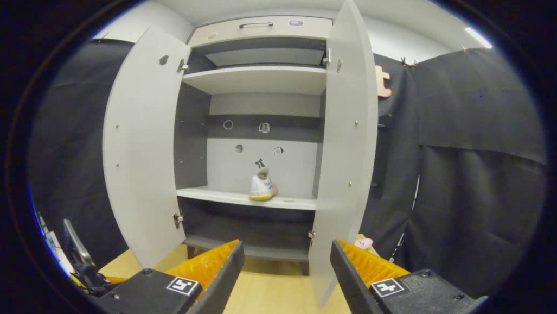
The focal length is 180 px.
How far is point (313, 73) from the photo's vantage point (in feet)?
1.516

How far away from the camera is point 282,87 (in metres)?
0.626

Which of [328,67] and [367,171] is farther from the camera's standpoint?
[328,67]

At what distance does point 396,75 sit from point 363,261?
4.532 feet

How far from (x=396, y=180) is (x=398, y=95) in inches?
26.16

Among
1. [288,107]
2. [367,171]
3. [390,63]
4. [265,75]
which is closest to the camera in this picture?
[367,171]

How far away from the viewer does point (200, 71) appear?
0.575 metres

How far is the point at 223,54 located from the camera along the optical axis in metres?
0.581

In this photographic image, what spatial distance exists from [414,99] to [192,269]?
1.423 m

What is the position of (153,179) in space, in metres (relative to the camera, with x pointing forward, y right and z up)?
(0.389, -0.353, -0.058)

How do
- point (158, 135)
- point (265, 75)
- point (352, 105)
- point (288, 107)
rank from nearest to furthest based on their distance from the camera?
1. point (352, 105)
2. point (158, 135)
3. point (265, 75)
4. point (288, 107)

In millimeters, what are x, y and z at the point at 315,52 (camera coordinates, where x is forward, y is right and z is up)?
(551, 135, 470)

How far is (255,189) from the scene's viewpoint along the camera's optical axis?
1.605 ft

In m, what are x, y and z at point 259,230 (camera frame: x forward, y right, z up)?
(0.639, -0.080, -0.331)

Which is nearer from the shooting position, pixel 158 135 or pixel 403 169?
pixel 158 135

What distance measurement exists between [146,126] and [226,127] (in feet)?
1.344

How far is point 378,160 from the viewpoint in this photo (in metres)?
0.962

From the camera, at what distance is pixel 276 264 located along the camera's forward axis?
0.550m

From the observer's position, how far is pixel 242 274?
477 mm

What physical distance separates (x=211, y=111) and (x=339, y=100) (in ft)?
2.017

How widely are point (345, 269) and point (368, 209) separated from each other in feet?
3.517

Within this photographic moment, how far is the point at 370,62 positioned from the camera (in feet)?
0.601

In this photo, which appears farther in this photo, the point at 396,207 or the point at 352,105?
the point at 396,207
